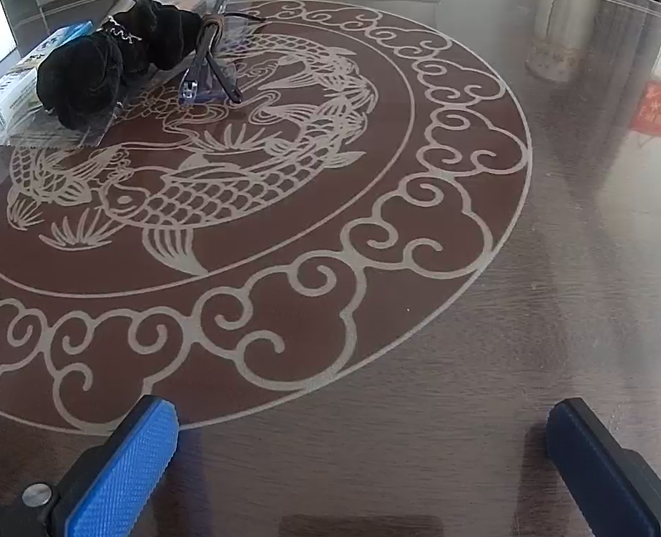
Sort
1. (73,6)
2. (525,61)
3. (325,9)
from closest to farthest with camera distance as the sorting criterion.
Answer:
1. (525,61)
2. (325,9)
3. (73,6)

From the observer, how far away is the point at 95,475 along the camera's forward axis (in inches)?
2.88

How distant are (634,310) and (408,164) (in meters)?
0.10

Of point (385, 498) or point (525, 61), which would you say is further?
point (525, 61)

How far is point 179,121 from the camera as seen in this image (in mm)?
207

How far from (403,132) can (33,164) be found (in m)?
0.20

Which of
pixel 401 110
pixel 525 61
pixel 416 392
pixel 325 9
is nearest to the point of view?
pixel 416 392

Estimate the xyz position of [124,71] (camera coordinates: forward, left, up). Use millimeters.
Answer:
(202, 113, 106)

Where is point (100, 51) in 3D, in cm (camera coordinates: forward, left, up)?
(18.2, 11.8, 11.0)

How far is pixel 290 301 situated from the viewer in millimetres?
139

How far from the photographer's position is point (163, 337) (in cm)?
13.4

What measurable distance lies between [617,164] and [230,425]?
199mm

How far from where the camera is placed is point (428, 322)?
5.18 inches

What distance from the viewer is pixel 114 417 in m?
0.12

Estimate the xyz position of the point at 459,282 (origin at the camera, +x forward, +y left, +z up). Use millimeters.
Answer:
(140, -42, -4)

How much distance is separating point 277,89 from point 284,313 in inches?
5.32

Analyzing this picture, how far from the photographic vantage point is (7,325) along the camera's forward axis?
0.14m

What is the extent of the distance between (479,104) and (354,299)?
0.429ft

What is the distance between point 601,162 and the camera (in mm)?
175

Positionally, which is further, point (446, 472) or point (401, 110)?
point (401, 110)

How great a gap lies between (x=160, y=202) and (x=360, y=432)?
0.396 feet

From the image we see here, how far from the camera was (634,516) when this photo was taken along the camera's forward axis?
0.06 metres

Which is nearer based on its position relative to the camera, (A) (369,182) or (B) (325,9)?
(A) (369,182)
